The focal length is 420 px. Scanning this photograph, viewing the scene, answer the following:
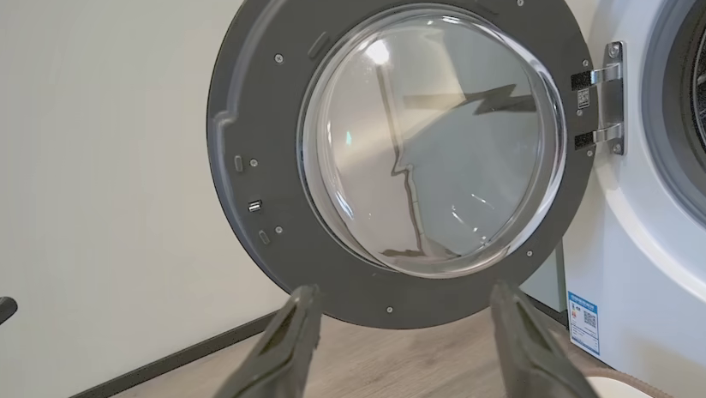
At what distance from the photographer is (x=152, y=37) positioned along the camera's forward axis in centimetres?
104.2

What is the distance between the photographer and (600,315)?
66.4 cm

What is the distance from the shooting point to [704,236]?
1.519ft

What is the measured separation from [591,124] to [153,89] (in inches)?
37.98

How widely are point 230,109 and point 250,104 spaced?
0.02 meters

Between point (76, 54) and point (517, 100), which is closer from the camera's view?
point (517, 100)

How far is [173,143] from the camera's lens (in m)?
1.10

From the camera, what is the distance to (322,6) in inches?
16.24

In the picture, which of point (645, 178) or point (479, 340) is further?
point (479, 340)

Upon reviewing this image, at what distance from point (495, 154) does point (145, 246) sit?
967 mm

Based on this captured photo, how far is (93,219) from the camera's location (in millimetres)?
1082

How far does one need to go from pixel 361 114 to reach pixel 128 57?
0.82 metres

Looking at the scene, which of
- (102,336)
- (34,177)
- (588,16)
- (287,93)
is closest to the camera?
(287,93)

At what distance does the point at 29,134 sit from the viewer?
100.3cm

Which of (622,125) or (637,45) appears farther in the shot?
(622,125)

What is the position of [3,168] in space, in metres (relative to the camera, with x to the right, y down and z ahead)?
(-0.773, -0.066, 1.000)

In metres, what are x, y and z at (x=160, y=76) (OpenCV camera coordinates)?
(-0.453, -0.288, 1.063)

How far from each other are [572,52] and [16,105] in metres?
1.11

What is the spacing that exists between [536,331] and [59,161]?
1192 mm

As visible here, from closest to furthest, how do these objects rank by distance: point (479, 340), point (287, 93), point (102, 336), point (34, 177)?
point (287, 93) < point (479, 340) < point (34, 177) < point (102, 336)

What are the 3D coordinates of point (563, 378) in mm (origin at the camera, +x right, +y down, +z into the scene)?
(36, 31, 66)

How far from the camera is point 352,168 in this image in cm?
45.6

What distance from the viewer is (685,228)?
486mm
